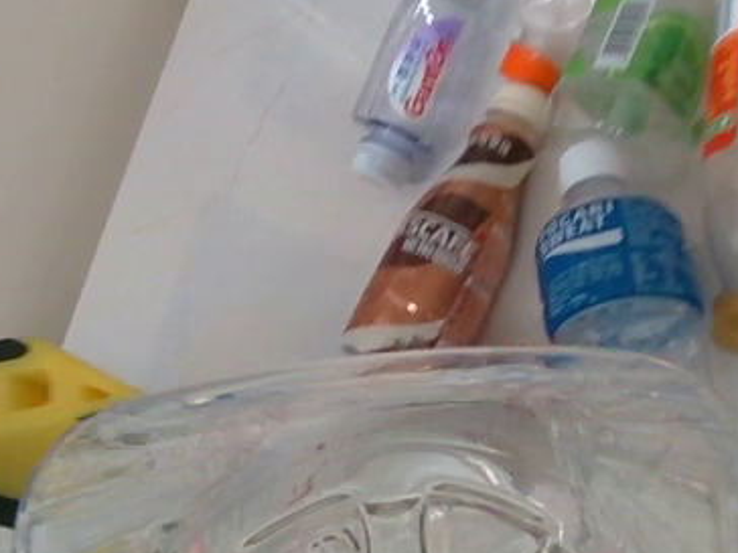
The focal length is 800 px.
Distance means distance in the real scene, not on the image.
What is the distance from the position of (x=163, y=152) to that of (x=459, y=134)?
1.131ft

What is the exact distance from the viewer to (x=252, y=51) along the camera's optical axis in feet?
2.202

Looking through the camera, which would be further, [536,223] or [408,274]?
[536,223]

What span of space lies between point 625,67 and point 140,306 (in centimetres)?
44.8

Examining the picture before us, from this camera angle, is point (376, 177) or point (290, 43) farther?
point (290, 43)

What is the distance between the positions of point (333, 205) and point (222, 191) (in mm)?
137

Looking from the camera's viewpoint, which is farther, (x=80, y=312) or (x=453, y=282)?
(x=80, y=312)

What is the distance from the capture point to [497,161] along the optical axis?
1.305 feet

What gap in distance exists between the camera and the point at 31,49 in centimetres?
75.4

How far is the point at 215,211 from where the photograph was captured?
0.626 m

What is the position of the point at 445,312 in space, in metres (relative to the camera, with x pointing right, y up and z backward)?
(0.036, -0.017, -0.372)

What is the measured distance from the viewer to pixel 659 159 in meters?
0.341

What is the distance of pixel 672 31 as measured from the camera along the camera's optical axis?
33.0 cm

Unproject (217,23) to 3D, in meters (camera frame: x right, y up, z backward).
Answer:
(-0.134, 0.225, -0.731)

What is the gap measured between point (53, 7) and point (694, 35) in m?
0.627

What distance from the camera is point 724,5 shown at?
311 millimetres

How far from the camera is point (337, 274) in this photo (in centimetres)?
50.3
